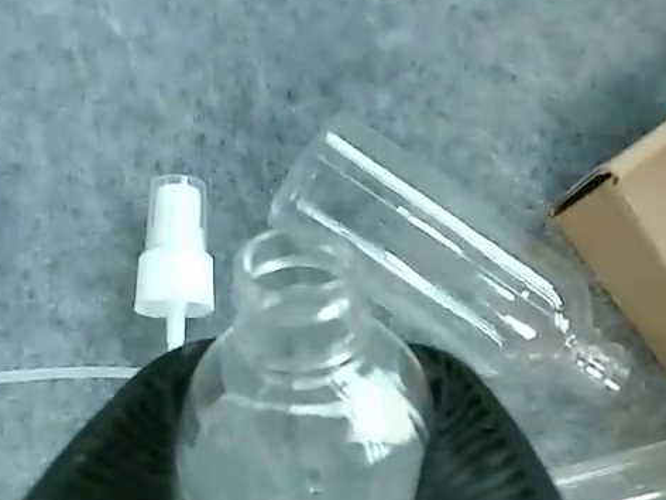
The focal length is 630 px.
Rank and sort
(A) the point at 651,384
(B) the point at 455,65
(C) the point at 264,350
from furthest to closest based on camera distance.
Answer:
(B) the point at 455,65 → (A) the point at 651,384 → (C) the point at 264,350

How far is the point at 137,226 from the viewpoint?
0.205 meters

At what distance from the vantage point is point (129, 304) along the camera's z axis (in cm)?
20.0

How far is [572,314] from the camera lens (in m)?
0.208

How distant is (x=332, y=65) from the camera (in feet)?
0.730

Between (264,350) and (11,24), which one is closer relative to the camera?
(264,350)

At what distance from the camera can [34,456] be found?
0.619 ft

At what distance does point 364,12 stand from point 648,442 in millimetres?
172

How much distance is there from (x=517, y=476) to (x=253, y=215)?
0.447 feet

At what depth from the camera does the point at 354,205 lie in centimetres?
21.1

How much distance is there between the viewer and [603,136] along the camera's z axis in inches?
8.76

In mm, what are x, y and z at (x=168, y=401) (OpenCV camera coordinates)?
(-27, 25, 104)

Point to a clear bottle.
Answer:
[297,366]

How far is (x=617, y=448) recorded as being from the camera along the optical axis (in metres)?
0.199

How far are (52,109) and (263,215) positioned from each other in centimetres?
7.9

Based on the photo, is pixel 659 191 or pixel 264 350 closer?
pixel 264 350

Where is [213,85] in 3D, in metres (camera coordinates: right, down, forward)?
(-0.041, -0.057, 0.218)

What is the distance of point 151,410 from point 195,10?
16.6 cm
